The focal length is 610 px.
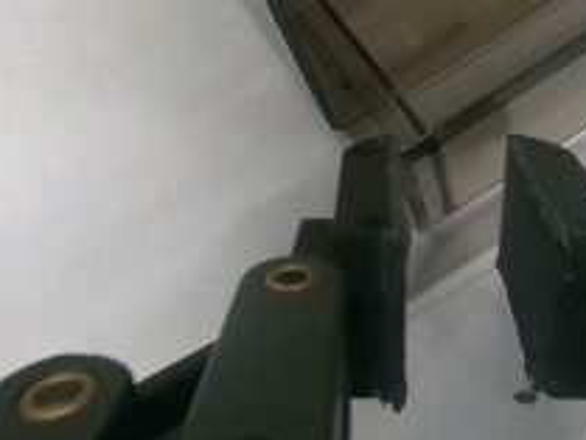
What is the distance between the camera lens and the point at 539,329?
7.8cm

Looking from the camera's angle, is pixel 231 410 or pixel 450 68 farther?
pixel 450 68

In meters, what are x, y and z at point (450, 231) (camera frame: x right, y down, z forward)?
(0.029, 0.002, 0.111)

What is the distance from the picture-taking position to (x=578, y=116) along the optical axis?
105 mm

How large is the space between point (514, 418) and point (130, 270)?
8.2 centimetres

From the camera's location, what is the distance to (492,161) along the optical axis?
0.100 meters

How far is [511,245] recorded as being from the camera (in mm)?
91

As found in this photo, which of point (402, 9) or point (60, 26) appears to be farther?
point (60, 26)

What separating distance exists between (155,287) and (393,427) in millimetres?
56

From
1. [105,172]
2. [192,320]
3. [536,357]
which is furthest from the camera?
[105,172]

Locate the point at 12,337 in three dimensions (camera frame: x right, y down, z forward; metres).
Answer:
(-0.056, 0.024, 0.136)

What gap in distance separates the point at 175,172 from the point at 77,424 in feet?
0.279

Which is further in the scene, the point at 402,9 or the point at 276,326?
the point at 402,9

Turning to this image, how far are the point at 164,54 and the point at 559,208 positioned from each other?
0.109m

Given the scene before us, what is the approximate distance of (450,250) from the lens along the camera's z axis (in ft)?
0.364

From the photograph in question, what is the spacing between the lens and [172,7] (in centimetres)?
16.0

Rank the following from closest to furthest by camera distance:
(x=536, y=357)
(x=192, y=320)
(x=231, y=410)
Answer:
(x=231, y=410), (x=536, y=357), (x=192, y=320)

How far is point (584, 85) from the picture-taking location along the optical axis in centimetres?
9.4

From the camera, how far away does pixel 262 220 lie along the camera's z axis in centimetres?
12.8

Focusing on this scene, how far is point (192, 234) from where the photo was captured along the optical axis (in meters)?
0.132

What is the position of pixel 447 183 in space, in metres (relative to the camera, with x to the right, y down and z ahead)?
(0.026, -0.006, 0.099)

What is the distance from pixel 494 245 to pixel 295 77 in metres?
0.060

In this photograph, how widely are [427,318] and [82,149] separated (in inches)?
3.47
